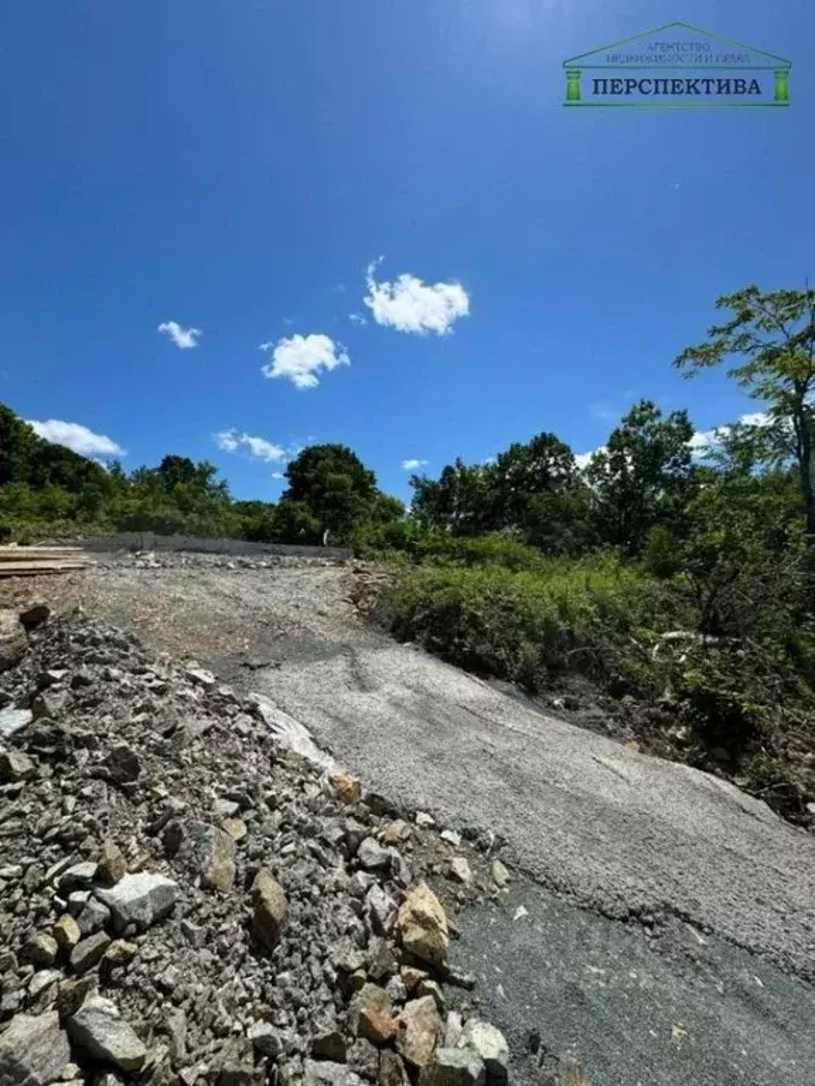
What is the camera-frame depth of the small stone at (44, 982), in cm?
118.7
